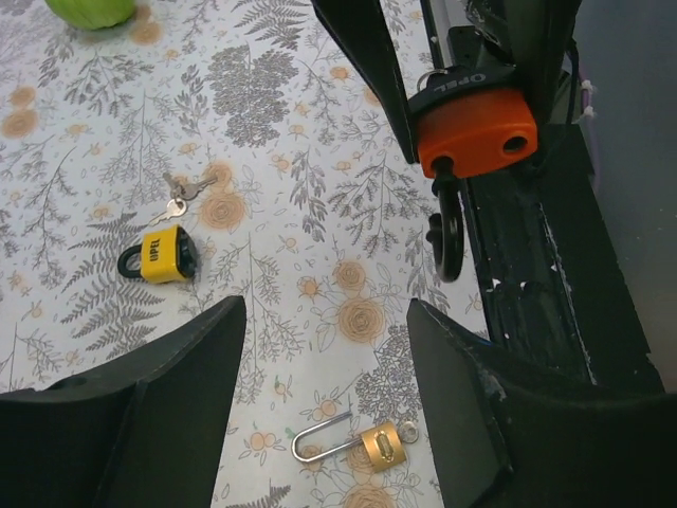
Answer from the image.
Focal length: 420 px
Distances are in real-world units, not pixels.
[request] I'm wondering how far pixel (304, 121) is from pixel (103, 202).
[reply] 222 millimeters
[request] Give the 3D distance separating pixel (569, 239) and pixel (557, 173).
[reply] 75 millimeters
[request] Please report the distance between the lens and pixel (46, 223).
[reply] 403 millimeters
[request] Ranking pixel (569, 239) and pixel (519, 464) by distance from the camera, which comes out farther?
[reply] pixel (569, 239)
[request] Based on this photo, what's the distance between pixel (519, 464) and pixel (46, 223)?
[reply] 463 millimeters
